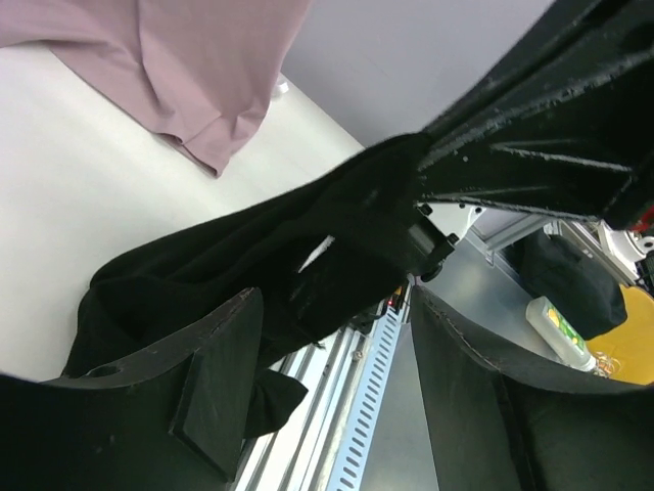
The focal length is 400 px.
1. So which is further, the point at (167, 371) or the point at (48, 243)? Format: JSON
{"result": "point at (48, 243)"}
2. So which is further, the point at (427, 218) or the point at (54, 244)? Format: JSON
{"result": "point at (427, 218)"}
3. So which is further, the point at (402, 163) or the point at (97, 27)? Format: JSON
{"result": "point at (97, 27)"}
